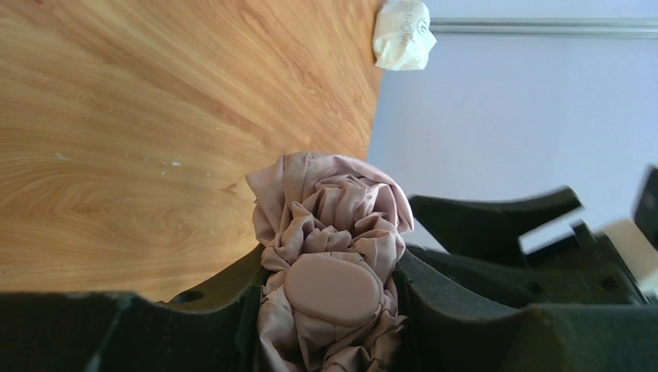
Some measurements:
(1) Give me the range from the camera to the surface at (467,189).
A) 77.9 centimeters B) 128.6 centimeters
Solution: A
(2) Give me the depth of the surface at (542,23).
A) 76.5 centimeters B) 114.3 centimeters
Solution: A
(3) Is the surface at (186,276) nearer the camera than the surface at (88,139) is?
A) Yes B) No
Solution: B
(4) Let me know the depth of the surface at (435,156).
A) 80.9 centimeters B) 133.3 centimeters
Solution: A
